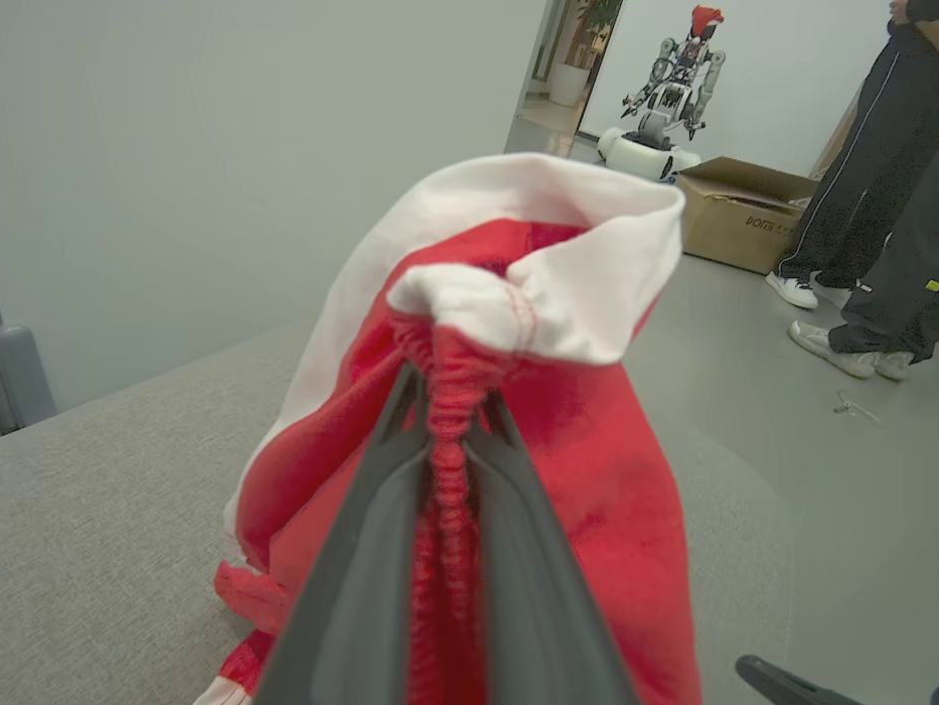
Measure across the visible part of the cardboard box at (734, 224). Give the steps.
Real span ~ 42.9 cm
Edge pixels: (724, 262), (751, 163)
Apparent span = sqrt((751 - 724)**2 + (262 - 163)**2) = 103 px
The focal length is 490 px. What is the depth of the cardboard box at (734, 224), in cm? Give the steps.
Depth = focal length * real span / apparent span = 490 * 42.9 / 103 = 204.1 cm
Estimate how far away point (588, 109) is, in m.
3.978
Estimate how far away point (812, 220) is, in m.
1.967
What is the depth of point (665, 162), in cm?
289.4
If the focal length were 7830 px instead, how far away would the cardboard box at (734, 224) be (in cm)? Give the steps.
Depth = focal length * real span / apparent span = 7830 * 42.9 / 103 = 3261.2 cm
